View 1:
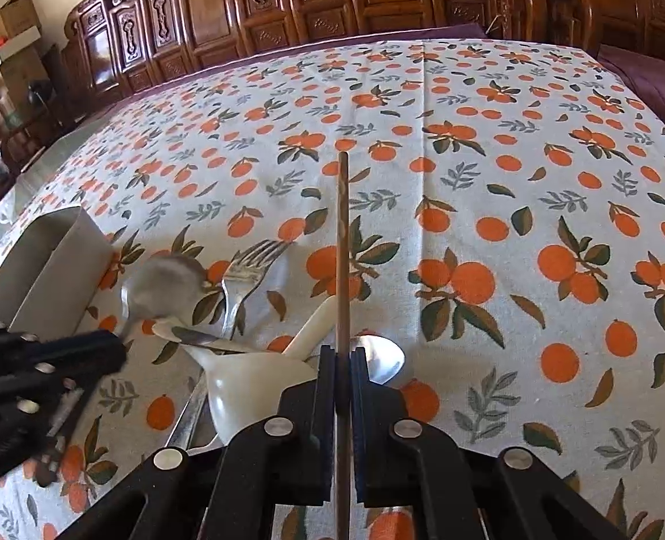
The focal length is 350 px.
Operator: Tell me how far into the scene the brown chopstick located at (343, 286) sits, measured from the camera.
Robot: Maybe 0.144 metres.
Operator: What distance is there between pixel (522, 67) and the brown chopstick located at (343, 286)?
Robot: 0.437 metres
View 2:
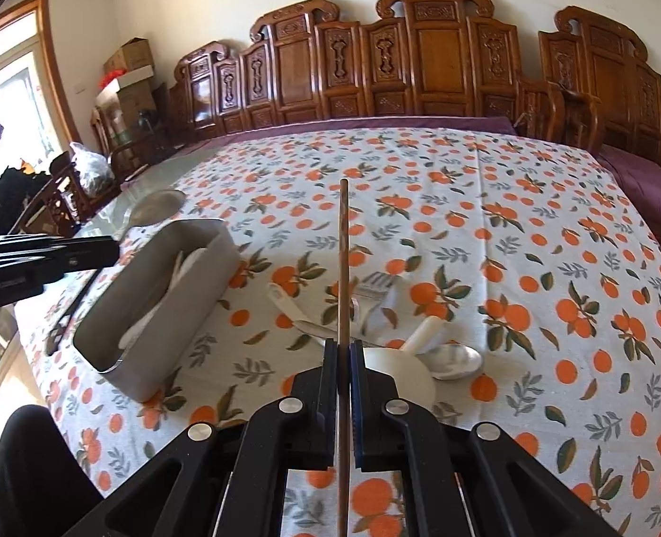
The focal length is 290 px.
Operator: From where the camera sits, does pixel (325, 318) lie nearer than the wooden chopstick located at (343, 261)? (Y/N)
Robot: N
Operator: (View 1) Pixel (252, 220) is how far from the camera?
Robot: It's about 0.258 metres away.
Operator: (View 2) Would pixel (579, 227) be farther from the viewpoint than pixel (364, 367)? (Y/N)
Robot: Y
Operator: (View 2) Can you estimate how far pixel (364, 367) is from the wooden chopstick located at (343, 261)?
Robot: Best guess: 0.068 metres.
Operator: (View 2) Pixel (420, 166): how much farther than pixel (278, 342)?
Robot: Depth difference is 0.202 metres.
